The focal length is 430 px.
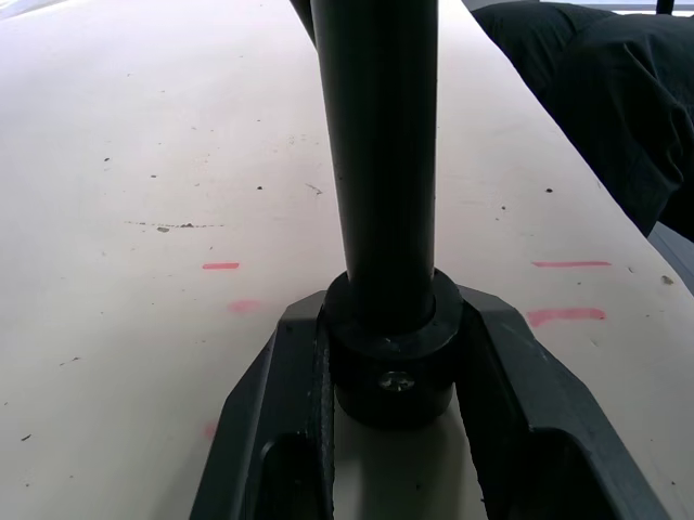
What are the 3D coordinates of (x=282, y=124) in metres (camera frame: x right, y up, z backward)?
(-0.031, 0.064, -0.207)

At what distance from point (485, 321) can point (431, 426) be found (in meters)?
0.032

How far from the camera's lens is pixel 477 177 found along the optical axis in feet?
0.561

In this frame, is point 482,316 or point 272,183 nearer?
point 482,316

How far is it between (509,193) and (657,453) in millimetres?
99

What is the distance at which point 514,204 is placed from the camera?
15.7 cm

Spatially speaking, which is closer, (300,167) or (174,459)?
(174,459)

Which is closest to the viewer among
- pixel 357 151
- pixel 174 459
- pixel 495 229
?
pixel 357 151

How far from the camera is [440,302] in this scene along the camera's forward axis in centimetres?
7.9

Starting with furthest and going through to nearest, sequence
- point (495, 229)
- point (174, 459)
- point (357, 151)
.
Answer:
point (495, 229) → point (174, 459) → point (357, 151)

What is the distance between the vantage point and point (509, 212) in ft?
0.503

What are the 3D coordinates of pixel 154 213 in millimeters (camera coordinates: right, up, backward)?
(-71, 16, -156)

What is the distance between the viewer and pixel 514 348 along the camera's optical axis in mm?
67

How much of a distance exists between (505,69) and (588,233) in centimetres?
15.7

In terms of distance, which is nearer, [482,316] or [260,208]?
[482,316]

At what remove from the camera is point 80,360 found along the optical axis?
0.109 metres

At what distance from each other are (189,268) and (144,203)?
0.046 m

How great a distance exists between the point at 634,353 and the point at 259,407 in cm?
9.6

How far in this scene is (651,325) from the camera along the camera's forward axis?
0.372ft

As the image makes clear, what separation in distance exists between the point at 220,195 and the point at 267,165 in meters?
0.027

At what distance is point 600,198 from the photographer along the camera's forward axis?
160 millimetres

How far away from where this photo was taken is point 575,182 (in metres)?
0.168

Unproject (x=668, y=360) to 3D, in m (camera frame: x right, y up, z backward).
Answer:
(0.080, -0.026, -0.105)
